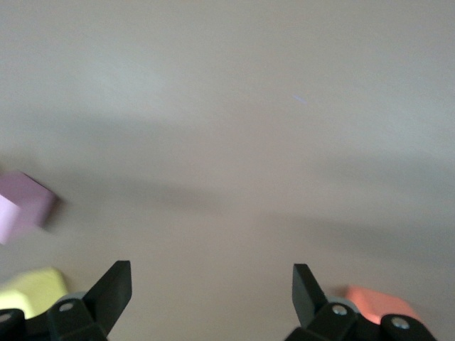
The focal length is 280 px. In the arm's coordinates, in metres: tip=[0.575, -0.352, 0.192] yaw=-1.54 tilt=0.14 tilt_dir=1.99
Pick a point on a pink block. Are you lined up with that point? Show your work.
Pink block: pixel (375, 305)
Where the gripper would land: (241, 199)
Gap right in the image ~ 0.159 m
Gap up in the image ~ -0.120 m
Image right, in the arm's axes = (cos(yaw), sin(yaw)) = (cos(-1.54), sin(-1.54)) = (0.031, -1.000)
Image up, in the arm's axes = (-sin(yaw), cos(yaw)) = (1.000, 0.031)
Move = gap right * image right + gap up * image up = 0.159 * (0.031, -1.000) + (-0.120) * (1.000, 0.031) = (-0.115, -0.163) m
Goal = tip + move = (0.575, -0.352) + (-0.115, -0.163) = (0.460, -0.515) m
Distance to move = sqrt((-0.115)**2 + (-0.163)**2) = 0.199 m
Lined up (within 0.02 m)? 0.199 >= 0.02, so no
